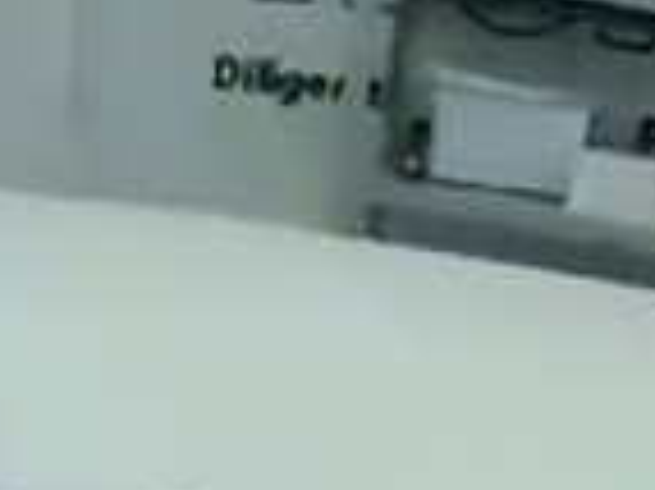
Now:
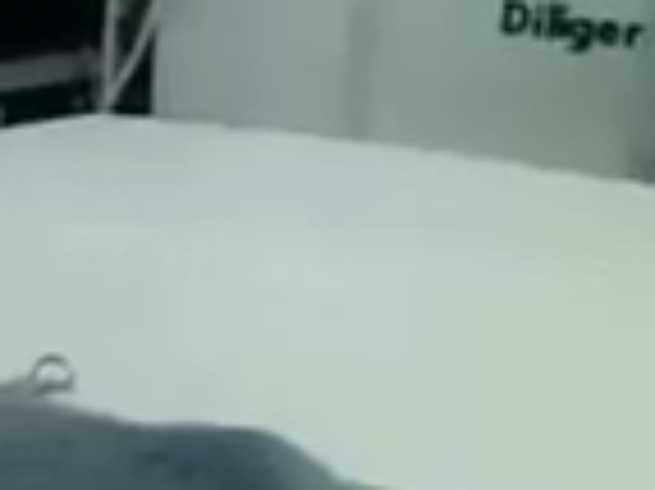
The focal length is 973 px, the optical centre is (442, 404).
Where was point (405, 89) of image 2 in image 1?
[119, 144]
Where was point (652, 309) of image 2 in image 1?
[310, 347]
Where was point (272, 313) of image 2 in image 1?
out of view
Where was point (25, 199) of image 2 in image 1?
out of view
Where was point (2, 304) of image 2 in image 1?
out of view
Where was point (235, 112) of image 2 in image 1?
out of view
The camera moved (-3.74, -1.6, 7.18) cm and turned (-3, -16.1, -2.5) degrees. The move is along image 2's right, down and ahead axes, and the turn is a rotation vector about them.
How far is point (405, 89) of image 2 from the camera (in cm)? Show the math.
Same point in image 1: (119, 144)
Lens distortion: too large to triangulate
Depth by eye ≈ 292.2 cm
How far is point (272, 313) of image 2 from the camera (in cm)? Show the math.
Same point in image 1: out of view, so can't triangulate
Depth by eye ≈ 59.0 cm
